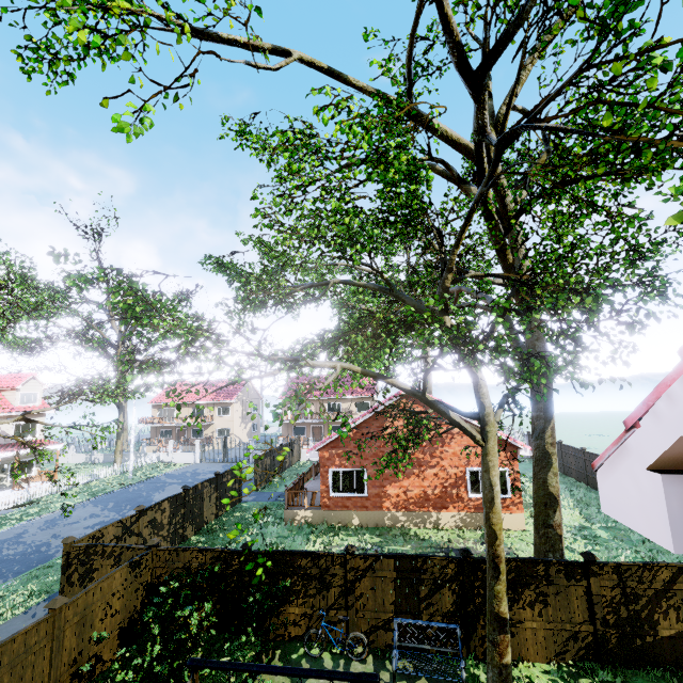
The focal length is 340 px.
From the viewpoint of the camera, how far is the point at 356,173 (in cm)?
1014

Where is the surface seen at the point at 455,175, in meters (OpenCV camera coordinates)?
(4.60, -6.72, 13.84)

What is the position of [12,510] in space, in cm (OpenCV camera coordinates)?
(-2207, 1134, 2289)

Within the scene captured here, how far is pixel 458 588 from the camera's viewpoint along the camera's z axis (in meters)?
8.97

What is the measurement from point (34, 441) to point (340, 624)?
31.8 metres

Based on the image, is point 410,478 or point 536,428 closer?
point 536,428

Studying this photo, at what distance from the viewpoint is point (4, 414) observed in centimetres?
2617

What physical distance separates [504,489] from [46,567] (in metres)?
20.9

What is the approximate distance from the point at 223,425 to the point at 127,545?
4011 cm

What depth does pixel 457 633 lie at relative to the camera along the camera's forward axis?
29.0 ft

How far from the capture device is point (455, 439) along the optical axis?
17422 mm

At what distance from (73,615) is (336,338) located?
8737 millimetres

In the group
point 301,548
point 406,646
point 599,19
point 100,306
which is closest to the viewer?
point 599,19

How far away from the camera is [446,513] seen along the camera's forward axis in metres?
17.0

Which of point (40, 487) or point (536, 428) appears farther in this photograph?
point (40, 487)

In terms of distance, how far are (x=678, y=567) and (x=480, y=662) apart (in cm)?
533

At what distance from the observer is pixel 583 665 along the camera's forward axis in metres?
8.31

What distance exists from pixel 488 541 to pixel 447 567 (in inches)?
85.8

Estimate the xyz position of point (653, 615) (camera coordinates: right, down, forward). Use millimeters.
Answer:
(7527, 6600, 8234)

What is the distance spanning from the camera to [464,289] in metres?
17.0

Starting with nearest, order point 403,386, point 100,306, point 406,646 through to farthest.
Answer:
point 100,306 → point 403,386 → point 406,646

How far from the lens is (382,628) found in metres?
9.12

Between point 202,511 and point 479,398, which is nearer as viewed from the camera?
point 479,398
